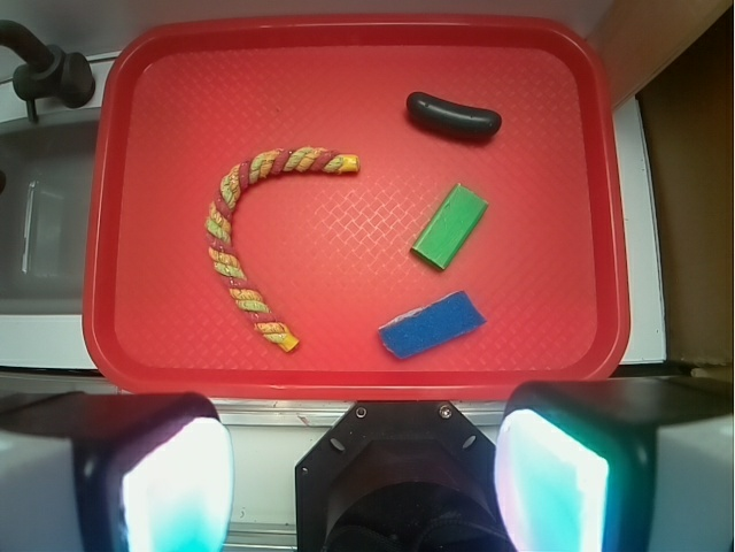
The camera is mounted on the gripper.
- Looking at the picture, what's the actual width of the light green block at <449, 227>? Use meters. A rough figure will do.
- 0.03 meters
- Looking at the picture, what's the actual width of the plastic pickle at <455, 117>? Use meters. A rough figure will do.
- 0.02 meters
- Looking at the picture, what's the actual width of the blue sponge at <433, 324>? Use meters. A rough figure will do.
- 0.03 meters
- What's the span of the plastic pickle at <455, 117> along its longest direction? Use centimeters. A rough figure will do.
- 7 centimeters
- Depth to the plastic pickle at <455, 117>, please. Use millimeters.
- 287 millimeters
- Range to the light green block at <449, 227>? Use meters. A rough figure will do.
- 0.28 meters
